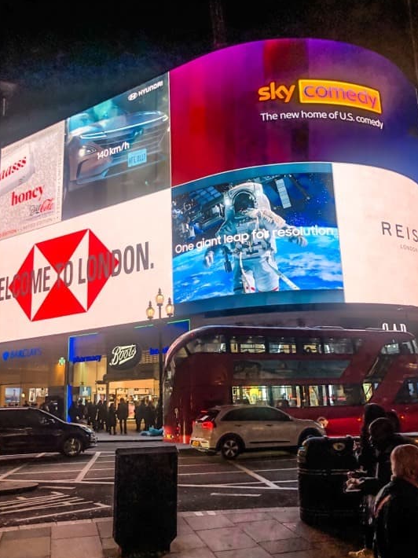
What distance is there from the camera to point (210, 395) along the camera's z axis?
55.0 ft

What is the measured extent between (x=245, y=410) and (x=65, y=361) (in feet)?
74.6

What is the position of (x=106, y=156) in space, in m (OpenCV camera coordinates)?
(-7.37, -8.80, 35.42)

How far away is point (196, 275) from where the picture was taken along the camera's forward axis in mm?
29573

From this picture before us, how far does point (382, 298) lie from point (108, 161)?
817 inches

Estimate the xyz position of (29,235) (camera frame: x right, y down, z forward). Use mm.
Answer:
(-14050, -3432, 38874)

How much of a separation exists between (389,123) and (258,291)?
49.1ft

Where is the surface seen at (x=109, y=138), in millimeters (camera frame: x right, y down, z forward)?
(-7210, -10184, 35670)

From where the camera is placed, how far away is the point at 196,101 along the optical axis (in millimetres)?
32637

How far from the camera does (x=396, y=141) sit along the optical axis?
106 feet

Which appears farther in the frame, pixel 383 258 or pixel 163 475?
pixel 383 258

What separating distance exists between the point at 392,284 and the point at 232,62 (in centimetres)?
1755

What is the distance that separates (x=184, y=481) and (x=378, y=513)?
30.8 feet

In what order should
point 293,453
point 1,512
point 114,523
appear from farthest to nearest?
point 293,453
point 1,512
point 114,523

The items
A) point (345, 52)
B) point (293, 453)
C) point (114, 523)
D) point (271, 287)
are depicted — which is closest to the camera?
point (114, 523)

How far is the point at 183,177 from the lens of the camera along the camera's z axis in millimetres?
31582

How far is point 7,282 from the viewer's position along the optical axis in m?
39.7

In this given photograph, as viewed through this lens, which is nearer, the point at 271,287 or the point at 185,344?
the point at 185,344

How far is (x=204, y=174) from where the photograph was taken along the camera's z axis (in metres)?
30.8

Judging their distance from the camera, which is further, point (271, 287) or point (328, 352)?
point (271, 287)

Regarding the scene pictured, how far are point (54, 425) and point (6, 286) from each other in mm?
26044

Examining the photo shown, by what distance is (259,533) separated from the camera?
6570 mm

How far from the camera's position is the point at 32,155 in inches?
1597
